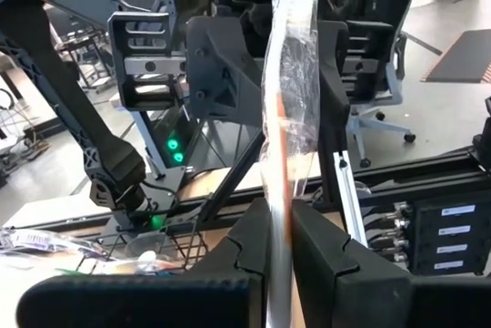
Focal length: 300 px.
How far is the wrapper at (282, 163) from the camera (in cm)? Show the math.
Physical size ≈ 1.7 cm
Opposite edges: (261, 163), (310, 164)
Size in pixels = √((310 - 261)² + (164 - 163)²) = 49 px
Distance = focal length · physical size / size in pixels = 300 · 1.7 / 49 = 10.4 cm
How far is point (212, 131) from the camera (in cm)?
240.6
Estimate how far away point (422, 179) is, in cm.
45.9
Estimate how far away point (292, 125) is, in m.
0.109
